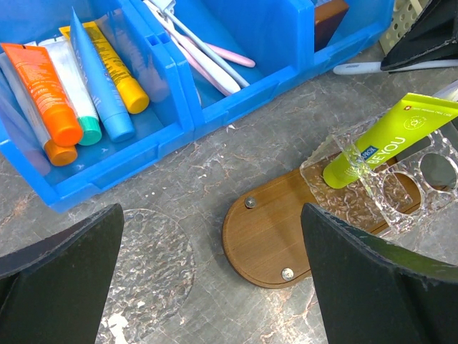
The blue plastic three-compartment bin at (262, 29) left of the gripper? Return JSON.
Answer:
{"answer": false}
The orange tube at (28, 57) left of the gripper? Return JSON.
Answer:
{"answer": true}
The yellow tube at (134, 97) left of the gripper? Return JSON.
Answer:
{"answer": true}
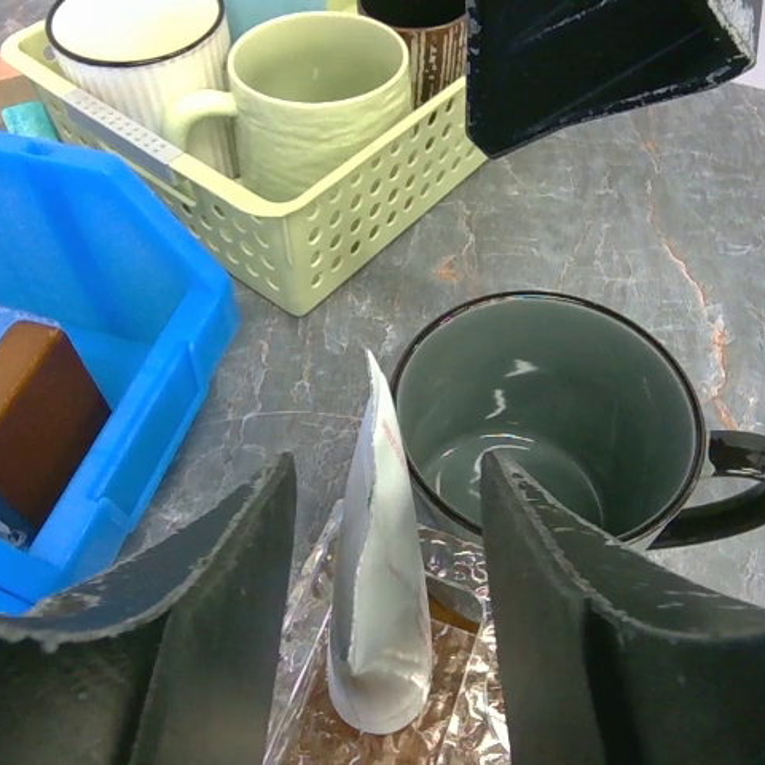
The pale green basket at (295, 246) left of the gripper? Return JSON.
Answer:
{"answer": true}
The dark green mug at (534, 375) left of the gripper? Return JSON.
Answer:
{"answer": false}
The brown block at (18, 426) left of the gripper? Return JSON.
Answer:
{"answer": true}
